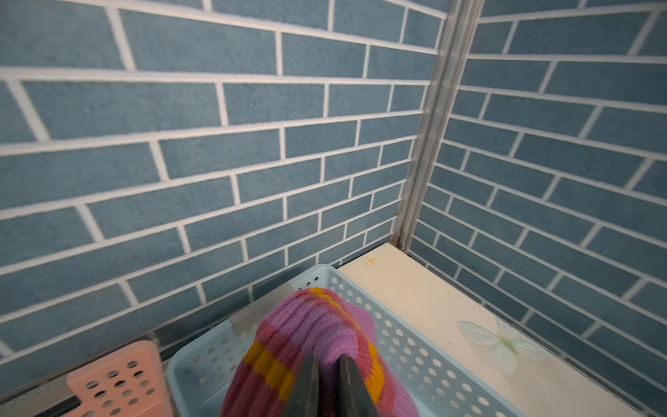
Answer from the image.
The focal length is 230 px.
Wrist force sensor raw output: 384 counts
<question>As seen in the photo, which lies farther from the camera: the surface at [238, 158] or the surface at [426, 17]?</question>
<answer>the surface at [426, 17]</answer>
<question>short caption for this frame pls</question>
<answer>Gripper with striped knit fabric at a plastic basket</answer>
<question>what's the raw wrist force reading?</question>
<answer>The wrist force sensor reads 384 counts.</answer>
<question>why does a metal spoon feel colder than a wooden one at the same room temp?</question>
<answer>Metal conducts heat away from your hand faster than wood does.</answer>
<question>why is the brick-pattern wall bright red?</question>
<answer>It isn't, the bricks are blue-grey.</answer>
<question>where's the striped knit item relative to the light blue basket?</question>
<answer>The striped knit item is held over the light blue basket, partly inside it.</answer>
<question>Taking depth into account, what's the distance between the surface at [238, 158] and the surface at [261, 70]? No need to be exact. Say it as you would aloud.</question>
<answer>three inches</answer>
